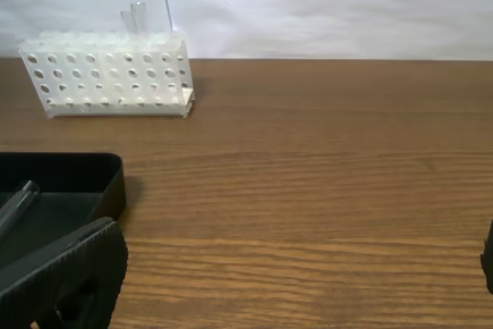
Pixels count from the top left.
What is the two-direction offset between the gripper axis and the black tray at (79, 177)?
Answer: Left 8.3 in, down 5.1 in.
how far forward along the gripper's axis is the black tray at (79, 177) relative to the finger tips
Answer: About 8.0 in.
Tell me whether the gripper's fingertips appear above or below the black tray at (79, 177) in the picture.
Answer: Below.
